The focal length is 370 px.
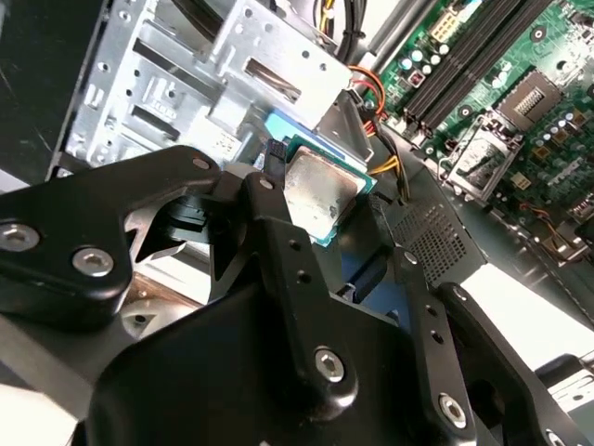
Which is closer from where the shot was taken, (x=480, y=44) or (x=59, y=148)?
(x=59, y=148)

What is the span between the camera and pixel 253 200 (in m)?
0.102

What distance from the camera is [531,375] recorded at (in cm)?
9.4

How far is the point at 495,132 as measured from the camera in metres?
0.323

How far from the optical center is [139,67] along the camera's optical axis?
0.174 meters

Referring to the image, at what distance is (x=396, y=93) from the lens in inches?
12.41

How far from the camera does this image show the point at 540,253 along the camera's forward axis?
0.370 m

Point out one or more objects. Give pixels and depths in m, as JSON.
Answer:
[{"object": "cpu", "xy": [320, 191], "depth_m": 0.148}]

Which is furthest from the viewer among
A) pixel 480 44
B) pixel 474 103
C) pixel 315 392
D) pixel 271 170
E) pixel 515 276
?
pixel 474 103

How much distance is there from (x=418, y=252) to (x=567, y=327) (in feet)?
0.378

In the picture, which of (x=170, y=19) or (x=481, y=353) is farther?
(x=170, y=19)

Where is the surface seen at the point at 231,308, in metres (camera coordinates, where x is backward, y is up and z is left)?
(-0.074, -0.018, 0.013)

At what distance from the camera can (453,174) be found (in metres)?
0.330

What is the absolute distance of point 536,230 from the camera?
374 mm

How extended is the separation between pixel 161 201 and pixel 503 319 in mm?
257

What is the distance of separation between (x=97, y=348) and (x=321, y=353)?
0.039 meters

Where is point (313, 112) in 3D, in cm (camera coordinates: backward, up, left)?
(-18.1, 5.3, -0.9)
